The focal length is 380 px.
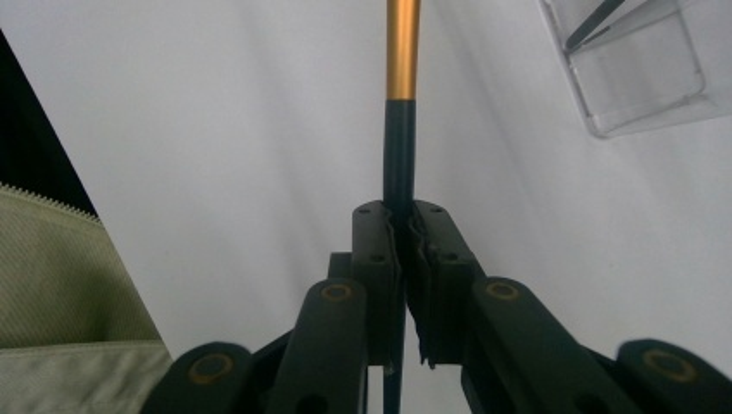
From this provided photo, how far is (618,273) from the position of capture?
0.586 feet

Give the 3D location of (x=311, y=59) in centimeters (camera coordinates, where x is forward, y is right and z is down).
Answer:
(16.7, -2.4, -6.7)

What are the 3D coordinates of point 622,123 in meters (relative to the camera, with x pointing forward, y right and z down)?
(0.172, 0.119, -0.039)

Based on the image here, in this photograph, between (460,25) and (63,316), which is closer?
(460,25)

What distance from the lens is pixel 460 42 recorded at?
0.17 metres

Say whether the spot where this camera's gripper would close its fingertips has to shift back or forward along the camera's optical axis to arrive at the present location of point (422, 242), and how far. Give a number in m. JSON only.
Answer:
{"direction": "back", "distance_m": 0.030}

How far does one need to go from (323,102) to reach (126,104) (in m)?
0.09

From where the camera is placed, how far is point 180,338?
17.1 centimetres

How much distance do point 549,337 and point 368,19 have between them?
155 mm

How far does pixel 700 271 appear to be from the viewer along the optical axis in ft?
0.59

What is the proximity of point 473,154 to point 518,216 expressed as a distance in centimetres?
3.6

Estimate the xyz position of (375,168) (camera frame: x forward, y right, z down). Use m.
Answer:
(0.172, 0.005, -0.018)

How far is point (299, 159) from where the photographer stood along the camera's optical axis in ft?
0.56

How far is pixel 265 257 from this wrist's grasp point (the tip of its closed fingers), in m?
0.08

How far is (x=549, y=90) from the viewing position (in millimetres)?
173

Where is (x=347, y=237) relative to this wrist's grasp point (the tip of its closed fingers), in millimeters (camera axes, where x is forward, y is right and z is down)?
(60, -17, 5)

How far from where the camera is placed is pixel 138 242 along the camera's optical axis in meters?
0.17

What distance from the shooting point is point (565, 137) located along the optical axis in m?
0.17

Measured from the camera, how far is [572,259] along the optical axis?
17.7cm

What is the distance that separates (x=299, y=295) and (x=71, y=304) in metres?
0.13

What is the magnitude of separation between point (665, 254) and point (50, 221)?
1.018 ft

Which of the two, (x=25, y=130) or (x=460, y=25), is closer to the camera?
(x=460, y=25)

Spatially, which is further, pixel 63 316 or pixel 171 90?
pixel 63 316

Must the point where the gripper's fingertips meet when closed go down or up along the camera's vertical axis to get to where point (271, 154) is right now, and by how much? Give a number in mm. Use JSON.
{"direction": "up", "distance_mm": 32}

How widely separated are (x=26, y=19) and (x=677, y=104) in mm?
292
